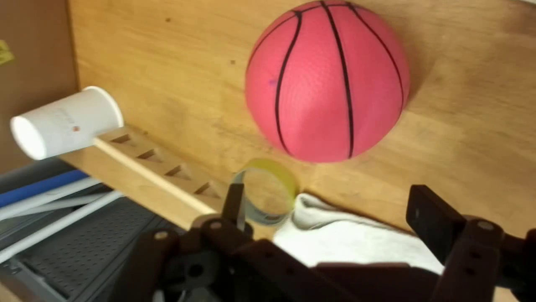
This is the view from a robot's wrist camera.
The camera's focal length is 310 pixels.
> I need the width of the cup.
70 millimeters
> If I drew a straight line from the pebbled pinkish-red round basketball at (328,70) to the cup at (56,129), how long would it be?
373 millimeters
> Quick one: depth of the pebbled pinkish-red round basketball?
184 millimeters
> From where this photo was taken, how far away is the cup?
394 millimeters
